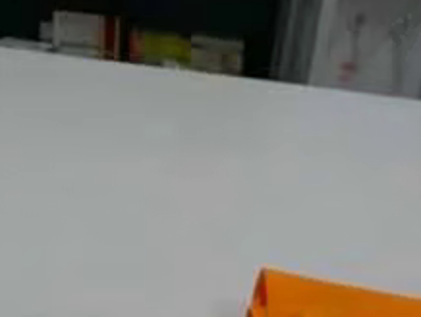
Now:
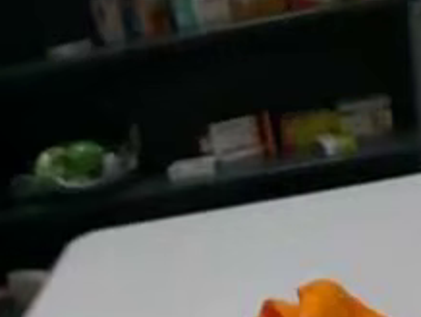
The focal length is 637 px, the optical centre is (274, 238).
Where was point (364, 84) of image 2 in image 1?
[224, 21]
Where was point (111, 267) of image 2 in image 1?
out of view
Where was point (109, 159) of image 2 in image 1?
out of view
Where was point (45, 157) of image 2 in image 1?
out of view
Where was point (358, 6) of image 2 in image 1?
out of view
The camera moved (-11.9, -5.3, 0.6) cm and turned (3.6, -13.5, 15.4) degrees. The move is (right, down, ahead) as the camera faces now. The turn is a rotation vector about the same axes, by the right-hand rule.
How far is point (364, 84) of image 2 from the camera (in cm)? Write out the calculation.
In image 1: (224, 21)
Lens distortion: small
Corrected for the turn = (224, 21) rotated by (-3.6, 13.5, -15.4) degrees = (323, 65)
Parallax in x = 323 - 364 = -41 px
Pixels from centre = 323 - 274 = 49 px
Depth = (focal length * move right - pixels from centre * move ahead) / parallax = (637 * (-11.9) - 49 * 0.6) / (-41) = (-7580.3 - 29.4) / (-41) = -7609.7 / (-41) = 185.6 cm
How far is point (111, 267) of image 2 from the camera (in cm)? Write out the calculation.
In image 1: out of view, so can't triangulate
Depth by eye ~ 57.2 cm
